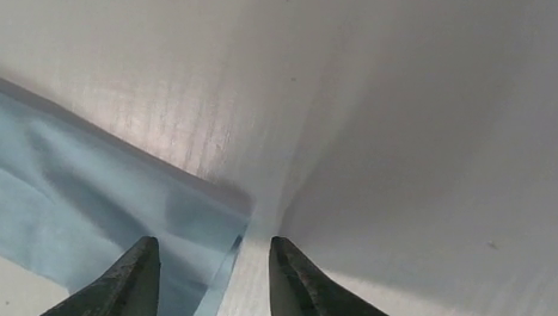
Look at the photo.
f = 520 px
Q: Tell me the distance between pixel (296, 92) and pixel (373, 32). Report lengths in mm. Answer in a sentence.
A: From pixel (296, 92) to pixel (373, 32) it is 23 millimetres.
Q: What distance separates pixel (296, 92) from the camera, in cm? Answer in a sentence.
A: Relative to the camera, pixel (296, 92) sits at a depth of 13.3 centimetres.
